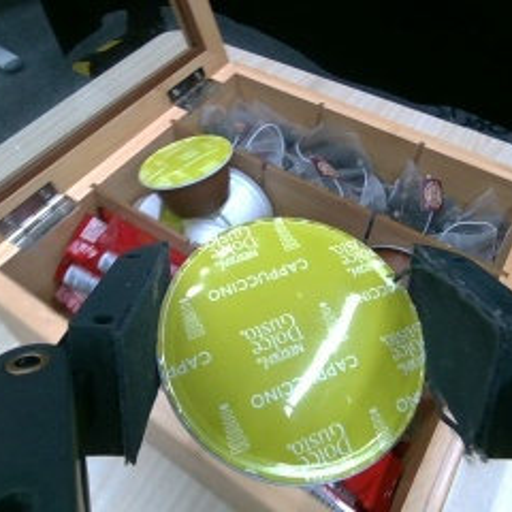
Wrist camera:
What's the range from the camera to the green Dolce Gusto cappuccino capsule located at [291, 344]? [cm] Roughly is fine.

8

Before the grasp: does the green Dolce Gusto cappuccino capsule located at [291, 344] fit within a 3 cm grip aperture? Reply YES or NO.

NO.

